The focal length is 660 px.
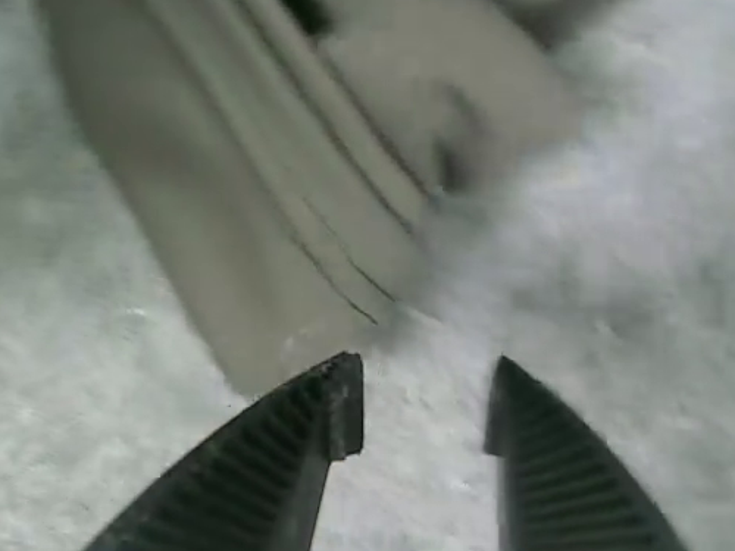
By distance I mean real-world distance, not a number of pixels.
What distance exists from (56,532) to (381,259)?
0.134 meters

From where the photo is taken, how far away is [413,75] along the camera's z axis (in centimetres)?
16.9

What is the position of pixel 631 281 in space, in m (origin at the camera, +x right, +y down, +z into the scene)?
(0.077, 0.002, 0.188)

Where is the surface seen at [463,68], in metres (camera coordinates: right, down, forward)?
(0.025, -0.053, 0.168)

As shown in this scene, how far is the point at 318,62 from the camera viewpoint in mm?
169

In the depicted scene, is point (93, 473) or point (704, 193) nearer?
point (704, 193)

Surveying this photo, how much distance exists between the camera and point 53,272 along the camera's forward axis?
189 mm

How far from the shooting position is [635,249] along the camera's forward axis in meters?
0.185

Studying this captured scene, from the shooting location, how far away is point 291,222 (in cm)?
18.1

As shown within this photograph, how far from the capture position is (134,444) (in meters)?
0.205

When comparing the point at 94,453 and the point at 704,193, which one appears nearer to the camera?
the point at 704,193

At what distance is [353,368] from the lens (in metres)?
0.131

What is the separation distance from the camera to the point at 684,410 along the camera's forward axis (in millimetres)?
199

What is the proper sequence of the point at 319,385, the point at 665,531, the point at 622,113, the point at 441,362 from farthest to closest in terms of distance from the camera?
the point at 441,362, the point at 622,113, the point at 319,385, the point at 665,531

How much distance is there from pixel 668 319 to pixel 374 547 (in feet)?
0.382

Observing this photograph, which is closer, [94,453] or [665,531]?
[665,531]

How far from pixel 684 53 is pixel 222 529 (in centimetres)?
16.0

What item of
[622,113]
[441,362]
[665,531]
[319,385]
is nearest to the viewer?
[665,531]

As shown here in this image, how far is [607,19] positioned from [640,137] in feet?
0.106

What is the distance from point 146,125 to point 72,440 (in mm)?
97

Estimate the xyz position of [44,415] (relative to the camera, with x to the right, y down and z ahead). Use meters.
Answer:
(-0.094, 0.041, 0.202)

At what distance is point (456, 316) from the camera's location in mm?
192

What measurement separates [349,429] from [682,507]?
142mm
